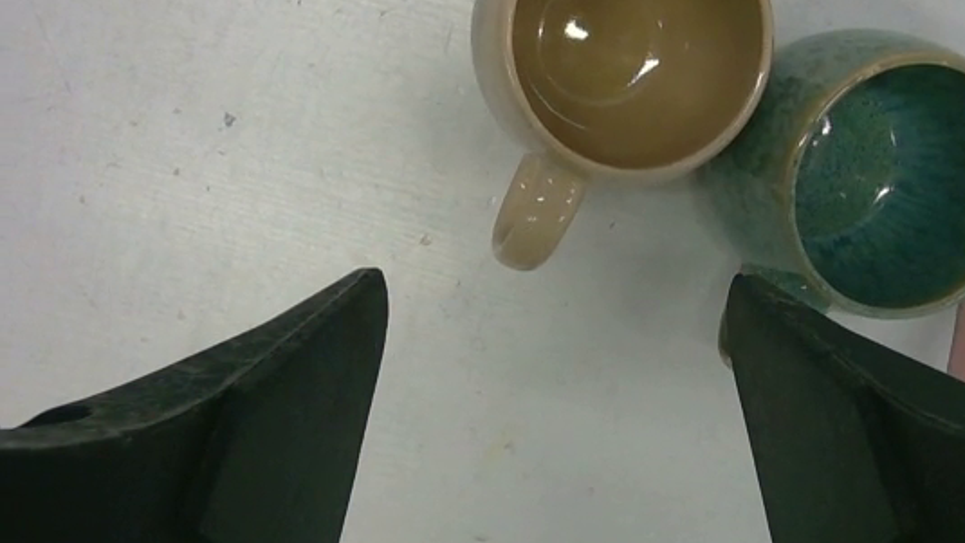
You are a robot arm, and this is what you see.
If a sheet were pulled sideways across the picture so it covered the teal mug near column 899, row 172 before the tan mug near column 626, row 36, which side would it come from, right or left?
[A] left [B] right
[B] right
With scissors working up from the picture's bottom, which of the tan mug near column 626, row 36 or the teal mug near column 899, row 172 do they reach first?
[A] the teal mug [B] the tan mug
[A] the teal mug
